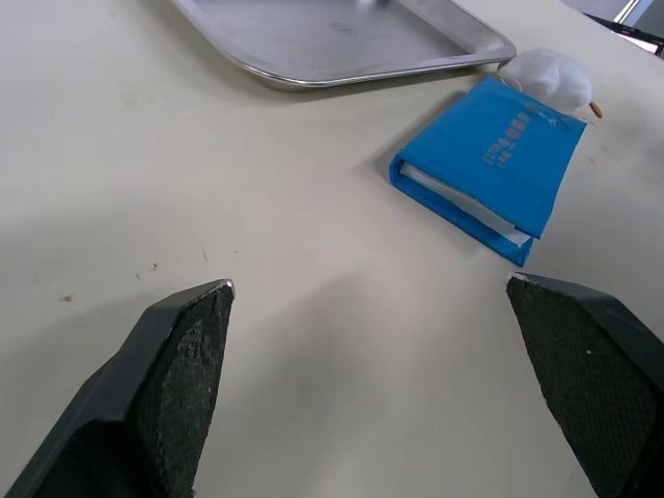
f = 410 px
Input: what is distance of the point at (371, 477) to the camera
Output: Its depth is about 116 millimetres.
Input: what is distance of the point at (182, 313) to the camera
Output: Estimated at 73 millimetres.
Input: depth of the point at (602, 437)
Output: About 68 millimetres.
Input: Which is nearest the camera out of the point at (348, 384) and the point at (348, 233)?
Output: The nearer one is the point at (348, 384).
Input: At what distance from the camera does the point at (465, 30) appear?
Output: It's 410 millimetres away.
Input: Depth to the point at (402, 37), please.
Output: It's roughly 376 millimetres from the lens.
